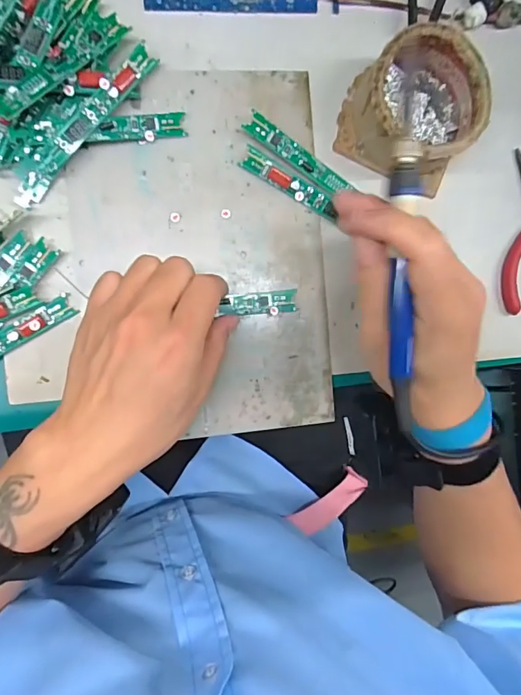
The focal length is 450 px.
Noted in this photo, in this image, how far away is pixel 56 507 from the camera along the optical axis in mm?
245

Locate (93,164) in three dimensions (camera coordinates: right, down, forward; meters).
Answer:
(-0.112, -0.123, 0.305)

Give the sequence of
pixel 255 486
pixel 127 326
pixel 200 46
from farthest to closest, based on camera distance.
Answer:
pixel 255 486 > pixel 200 46 > pixel 127 326

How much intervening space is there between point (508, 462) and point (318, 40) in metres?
0.616

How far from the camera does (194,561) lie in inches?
14.18

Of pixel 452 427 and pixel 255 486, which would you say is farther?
pixel 255 486

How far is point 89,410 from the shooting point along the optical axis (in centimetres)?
24.8

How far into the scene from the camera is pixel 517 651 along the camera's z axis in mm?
292

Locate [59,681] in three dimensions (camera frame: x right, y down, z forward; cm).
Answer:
(-11.3, 18.7, 25.5)

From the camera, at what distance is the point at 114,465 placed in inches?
9.84

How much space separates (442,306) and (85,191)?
0.783ft

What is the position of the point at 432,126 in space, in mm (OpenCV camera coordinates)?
(125, -161, 330)

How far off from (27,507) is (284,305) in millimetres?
200

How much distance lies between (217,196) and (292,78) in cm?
10.1

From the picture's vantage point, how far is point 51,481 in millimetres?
244

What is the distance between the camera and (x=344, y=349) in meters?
0.336

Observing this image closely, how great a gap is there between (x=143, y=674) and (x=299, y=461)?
12.16 inches

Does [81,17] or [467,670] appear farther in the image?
[81,17]

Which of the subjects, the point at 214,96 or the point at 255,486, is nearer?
the point at 214,96

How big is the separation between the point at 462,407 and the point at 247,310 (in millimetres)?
154

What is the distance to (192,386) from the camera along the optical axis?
0.263 meters

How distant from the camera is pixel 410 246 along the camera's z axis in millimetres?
230

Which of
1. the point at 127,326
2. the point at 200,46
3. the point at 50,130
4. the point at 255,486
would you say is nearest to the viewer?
the point at 127,326
